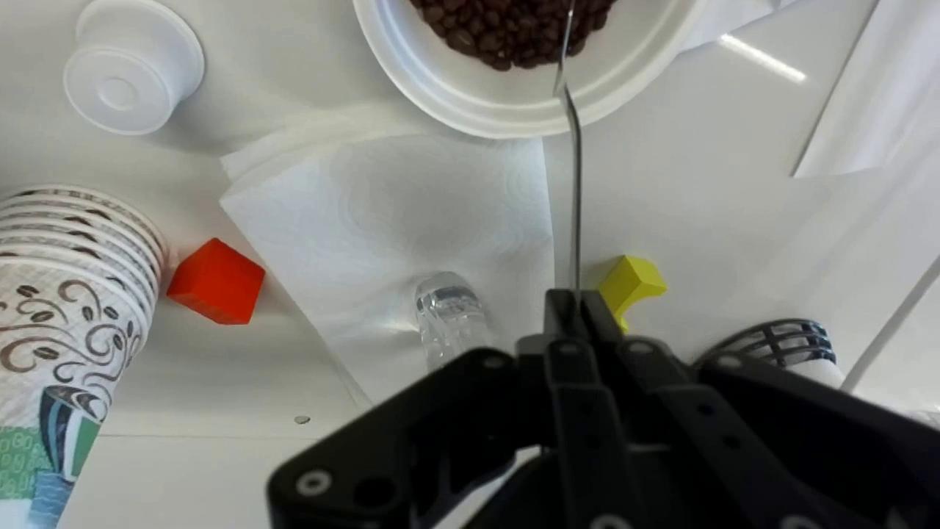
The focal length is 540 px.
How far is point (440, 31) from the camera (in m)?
0.26
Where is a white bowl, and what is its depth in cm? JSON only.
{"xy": [494, 103], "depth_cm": 27.8}
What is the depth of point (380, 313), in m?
0.40
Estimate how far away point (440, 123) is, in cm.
28.4
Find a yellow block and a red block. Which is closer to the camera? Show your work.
Yellow block: pixel (634, 281), depth ~ 40.4 cm
Red block: pixel (217, 278), depth ~ 32.2 cm
Depths: 32.2 < 40.4
Answer: red block
